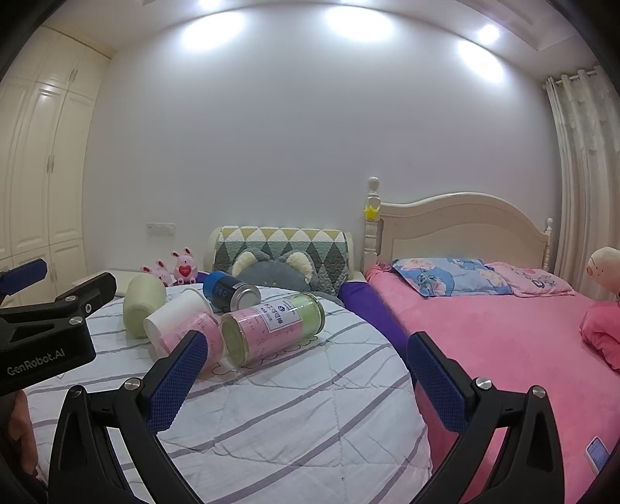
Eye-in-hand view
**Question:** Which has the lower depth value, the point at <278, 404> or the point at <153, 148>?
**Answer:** the point at <278, 404>

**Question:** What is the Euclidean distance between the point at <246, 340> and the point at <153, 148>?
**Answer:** 155.7 centimeters

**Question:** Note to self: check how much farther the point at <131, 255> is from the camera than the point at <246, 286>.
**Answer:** 98.6 centimeters

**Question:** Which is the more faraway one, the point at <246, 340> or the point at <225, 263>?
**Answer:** the point at <225, 263>

